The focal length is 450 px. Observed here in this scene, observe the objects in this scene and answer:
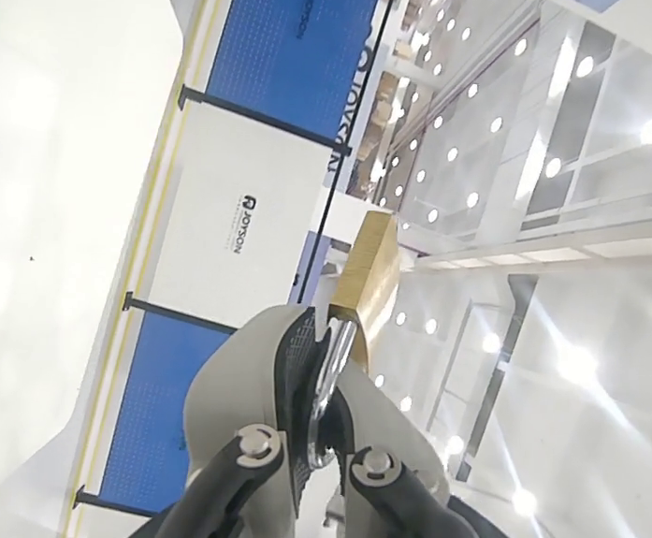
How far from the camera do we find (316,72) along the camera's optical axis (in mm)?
3356

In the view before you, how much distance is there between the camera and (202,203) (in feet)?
10.856

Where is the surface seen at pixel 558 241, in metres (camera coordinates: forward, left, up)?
(7.978, -4.078, 0.477)

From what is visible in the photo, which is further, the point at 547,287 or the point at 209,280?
the point at 547,287

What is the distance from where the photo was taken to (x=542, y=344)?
8.464 metres

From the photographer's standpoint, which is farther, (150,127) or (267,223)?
(267,223)

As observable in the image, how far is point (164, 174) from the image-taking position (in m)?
3.276

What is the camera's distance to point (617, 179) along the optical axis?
301.31 inches

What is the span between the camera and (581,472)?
22.924 ft

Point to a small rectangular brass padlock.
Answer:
(366, 270)

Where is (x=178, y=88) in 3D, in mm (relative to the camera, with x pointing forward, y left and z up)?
(3101, 950, 1146)

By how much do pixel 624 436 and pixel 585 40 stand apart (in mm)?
6928

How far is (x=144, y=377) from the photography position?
330.1 cm

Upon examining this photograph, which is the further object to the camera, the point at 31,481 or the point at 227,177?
the point at 227,177

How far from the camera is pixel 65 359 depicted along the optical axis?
0.589 m

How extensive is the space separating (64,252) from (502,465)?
8996 mm

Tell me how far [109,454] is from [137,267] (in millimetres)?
1488

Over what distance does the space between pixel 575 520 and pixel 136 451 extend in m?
7.188
